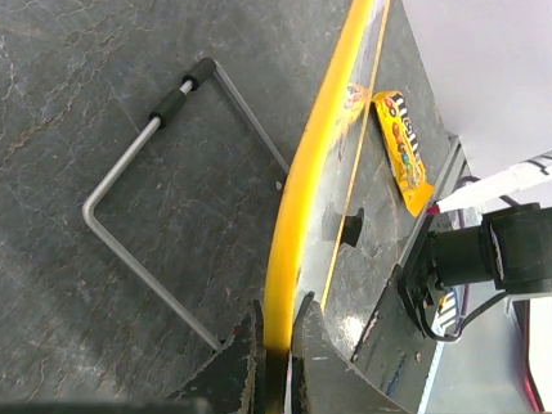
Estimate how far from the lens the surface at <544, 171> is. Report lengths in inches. About 7.1 inches.
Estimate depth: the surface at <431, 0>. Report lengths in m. About 0.715 metres.
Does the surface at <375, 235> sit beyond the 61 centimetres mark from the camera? No.
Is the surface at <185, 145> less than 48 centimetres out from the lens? Yes.
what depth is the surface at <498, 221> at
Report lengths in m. About 0.498 metres.
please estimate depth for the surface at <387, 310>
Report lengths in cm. About 46.1 centimetres.
